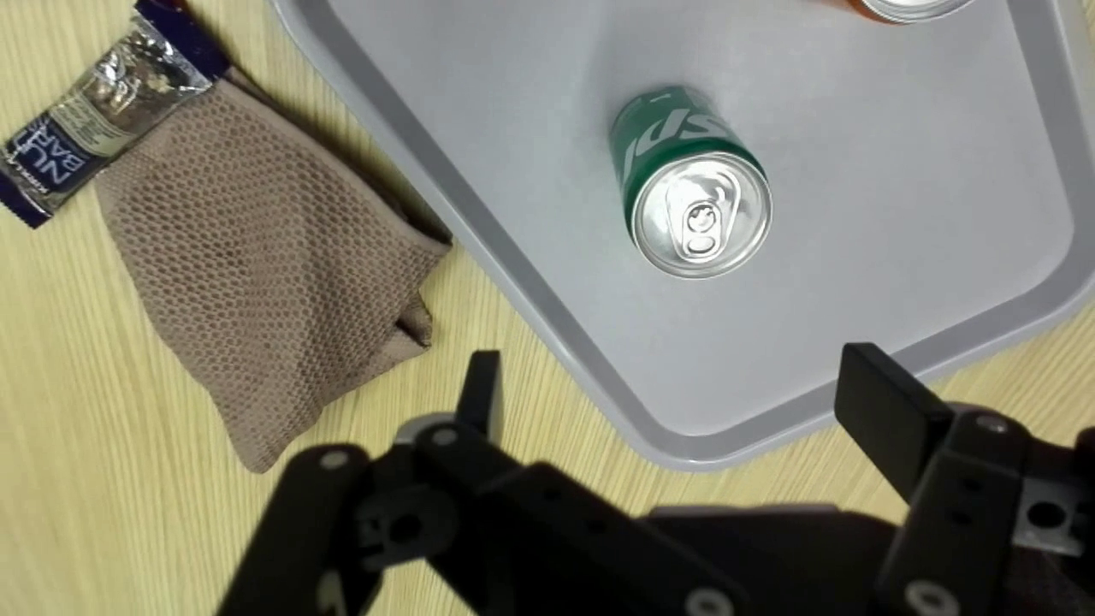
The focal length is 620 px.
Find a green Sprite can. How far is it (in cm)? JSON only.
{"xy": [689, 174], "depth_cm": 23.1}
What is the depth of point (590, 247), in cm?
36.2
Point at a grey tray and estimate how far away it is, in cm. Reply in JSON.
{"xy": [914, 127], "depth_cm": 32.2}
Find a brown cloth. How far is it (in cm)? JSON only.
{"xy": [279, 263], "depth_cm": 32.5}
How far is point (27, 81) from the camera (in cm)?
32.6
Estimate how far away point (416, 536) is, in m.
0.11
